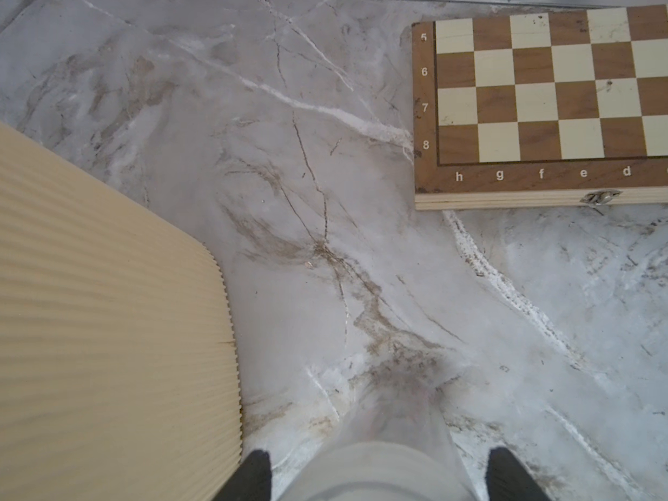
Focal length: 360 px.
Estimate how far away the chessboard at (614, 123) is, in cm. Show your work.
Actual size: about 12.4 cm
Edge pixels: (609, 8), (618, 202)
Size in pixels = sqrt((618 - 609)^2 + (202 - 8)^2) = 194 px
Depth = focal length * actual size / size in pixels = 360 * 12.4 / 194 = 23.0 cm
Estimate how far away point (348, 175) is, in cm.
27.2
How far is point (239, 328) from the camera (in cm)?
25.8
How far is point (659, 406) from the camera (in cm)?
22.6
